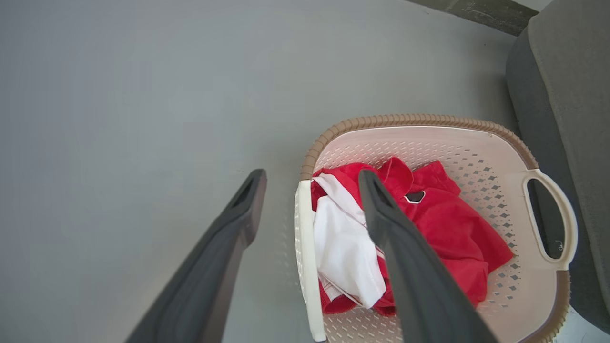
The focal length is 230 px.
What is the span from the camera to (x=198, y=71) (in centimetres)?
34.7

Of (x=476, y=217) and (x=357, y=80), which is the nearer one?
(x=476, y=217)

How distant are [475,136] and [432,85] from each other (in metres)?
0.23

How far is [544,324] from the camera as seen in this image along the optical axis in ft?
0.66

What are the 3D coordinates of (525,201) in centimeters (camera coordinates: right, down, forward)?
(25.7, 4.4, 25.9)

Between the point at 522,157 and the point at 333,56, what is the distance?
0.32 meters

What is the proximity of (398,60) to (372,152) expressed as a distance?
0.941ft

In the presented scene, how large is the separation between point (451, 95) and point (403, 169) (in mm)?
284

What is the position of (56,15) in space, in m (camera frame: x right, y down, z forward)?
(-0.366, -0.220, 0.316)

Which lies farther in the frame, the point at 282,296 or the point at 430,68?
the point at 430,68

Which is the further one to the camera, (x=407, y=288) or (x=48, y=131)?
(x=48, y=131)

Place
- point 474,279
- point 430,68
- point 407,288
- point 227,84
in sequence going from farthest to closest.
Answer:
1. point 430,68
2. point 227,84
3. point 474,279
4. point 407,288

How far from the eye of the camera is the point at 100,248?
25.5 centimetres

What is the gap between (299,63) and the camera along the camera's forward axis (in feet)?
1.30

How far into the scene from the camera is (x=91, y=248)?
25.3cm

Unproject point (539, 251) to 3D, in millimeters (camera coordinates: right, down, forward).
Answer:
(263, 99, 245)

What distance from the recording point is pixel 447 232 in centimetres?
28.9

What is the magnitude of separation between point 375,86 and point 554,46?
0.931 ft

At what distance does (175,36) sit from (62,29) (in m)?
0.16

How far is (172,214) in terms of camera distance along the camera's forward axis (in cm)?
28.6

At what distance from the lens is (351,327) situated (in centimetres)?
24.4

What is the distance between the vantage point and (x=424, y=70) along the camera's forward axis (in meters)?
0.47

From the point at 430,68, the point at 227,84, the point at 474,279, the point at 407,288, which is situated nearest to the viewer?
the point at 407,288
